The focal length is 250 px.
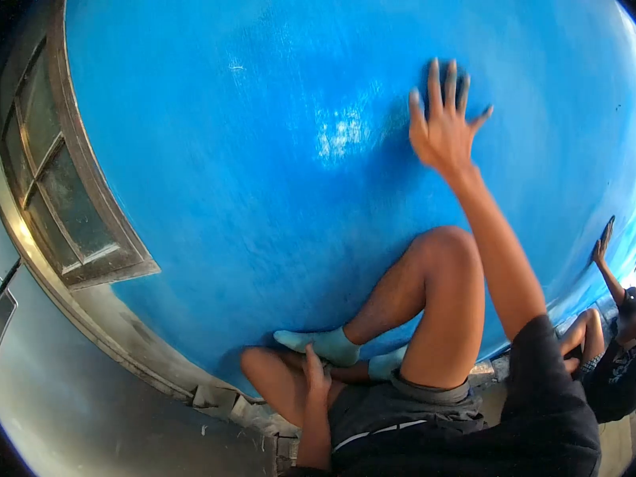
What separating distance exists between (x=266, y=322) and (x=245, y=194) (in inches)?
14.51

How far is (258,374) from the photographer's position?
58.4cm

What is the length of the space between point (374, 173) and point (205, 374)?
1100mm

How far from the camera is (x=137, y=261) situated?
510 millimetres

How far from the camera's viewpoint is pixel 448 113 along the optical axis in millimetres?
277

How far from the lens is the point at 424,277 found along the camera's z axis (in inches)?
15.39

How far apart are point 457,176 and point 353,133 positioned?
0.16 m

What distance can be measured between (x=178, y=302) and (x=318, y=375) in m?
0.43

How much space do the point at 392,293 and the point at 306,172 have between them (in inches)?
11.02

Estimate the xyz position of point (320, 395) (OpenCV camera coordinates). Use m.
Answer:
(0.003, 0.350, 0.463)

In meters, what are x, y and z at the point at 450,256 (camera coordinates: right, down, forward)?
(0.202, 0.028, 0.333)

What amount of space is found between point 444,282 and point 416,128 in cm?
23.6

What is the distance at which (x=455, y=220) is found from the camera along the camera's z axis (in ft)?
1.34

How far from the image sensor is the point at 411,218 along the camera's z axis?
16.46 inches

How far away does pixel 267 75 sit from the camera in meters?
0.28

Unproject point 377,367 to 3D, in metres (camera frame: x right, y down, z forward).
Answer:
(0.148, 0.330, 0.546)

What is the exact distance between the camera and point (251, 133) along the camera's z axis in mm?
333

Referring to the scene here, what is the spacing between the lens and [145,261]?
0.51m

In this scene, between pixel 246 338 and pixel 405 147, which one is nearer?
pixel 405 147
